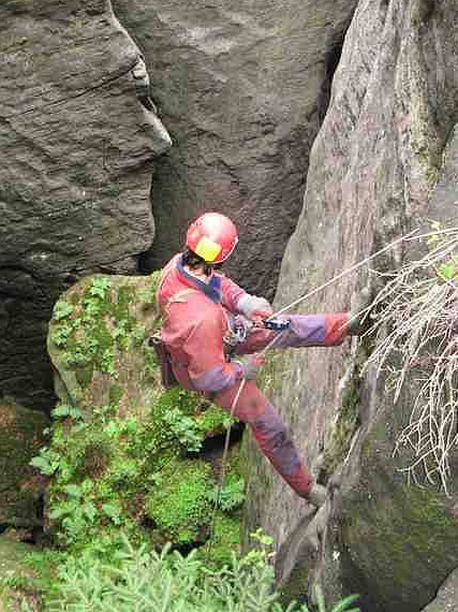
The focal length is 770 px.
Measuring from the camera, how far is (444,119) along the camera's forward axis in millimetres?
4162

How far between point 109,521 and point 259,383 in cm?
197

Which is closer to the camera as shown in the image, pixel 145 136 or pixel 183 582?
pixel 183 582

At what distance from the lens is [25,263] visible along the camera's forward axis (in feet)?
30.3

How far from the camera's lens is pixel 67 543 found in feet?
24.5

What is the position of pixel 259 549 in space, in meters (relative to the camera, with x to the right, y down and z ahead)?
(0.24, 1.95, 6.29)

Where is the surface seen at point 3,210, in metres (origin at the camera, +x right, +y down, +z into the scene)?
(-2.59, -1.09, 8.72)

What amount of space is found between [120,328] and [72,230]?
140cm

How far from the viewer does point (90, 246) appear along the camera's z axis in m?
9.25

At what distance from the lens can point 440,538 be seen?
11.3 ft

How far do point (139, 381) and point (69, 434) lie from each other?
936 millimetres

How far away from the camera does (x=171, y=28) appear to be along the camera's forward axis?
9027mm

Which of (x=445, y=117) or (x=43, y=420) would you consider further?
(x=43, y=420)

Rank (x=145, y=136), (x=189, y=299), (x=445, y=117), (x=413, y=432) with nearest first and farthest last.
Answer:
(x=413, y=432), (x=445, y=117), (x=189, y=299), (x=145, y=136)

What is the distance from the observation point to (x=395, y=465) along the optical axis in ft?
11.6

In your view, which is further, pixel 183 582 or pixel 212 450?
pixel 212 450

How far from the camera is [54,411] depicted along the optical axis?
27.7 feet

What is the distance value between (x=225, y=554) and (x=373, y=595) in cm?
342

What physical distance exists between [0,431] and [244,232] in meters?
4.05

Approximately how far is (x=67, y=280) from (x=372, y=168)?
5123 millimetres

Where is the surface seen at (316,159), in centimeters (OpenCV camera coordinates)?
(92, -154, 805)

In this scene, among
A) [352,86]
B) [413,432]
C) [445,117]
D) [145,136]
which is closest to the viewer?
[413,432]

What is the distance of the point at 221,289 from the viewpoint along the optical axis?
5525 millimetres
